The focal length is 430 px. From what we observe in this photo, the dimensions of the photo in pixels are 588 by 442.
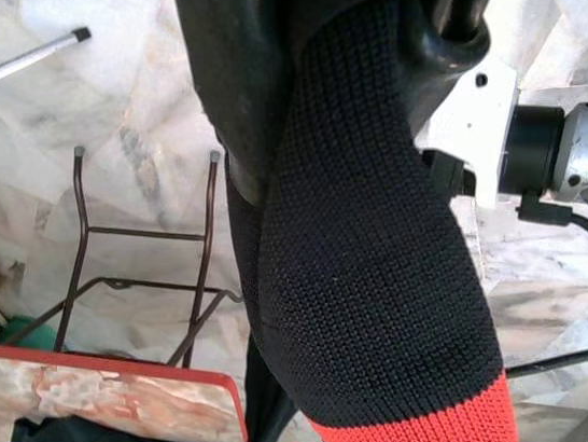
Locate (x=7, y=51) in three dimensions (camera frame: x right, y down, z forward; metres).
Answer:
(-0.682, -0.403, 1.021)

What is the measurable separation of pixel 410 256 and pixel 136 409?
2.476ft

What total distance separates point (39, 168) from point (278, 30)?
4.556 feet

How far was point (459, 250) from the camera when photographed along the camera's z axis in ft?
0.211

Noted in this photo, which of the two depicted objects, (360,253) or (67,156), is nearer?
(360,253)

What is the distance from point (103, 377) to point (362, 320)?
0.681m

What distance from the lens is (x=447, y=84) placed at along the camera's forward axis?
0.283 feet

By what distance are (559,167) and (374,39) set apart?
0.643 ft

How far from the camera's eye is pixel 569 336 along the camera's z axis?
141.4 cm

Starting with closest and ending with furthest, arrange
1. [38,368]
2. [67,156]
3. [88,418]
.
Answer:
1. [38,368]
2. [88,418]
3. [67,156]

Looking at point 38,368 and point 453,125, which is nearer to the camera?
point 453,125

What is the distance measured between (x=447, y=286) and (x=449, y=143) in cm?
16.9

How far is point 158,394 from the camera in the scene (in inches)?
25.41

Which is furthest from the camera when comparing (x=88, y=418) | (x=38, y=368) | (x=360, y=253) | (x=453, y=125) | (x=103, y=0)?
(x=103, y=0)

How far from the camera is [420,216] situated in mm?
62

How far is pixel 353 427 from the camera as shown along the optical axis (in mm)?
69

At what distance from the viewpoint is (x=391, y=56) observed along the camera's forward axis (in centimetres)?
7.3

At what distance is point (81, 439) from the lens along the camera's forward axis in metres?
0.741

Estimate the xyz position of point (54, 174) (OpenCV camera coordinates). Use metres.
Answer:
(-0.704, -0.137, 1.250)

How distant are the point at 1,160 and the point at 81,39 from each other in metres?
0.529

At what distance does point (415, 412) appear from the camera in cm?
6.4

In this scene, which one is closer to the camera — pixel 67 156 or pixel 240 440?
pixel 240 440

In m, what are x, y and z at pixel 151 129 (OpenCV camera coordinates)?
(-0.369, -0.234, 1.117)
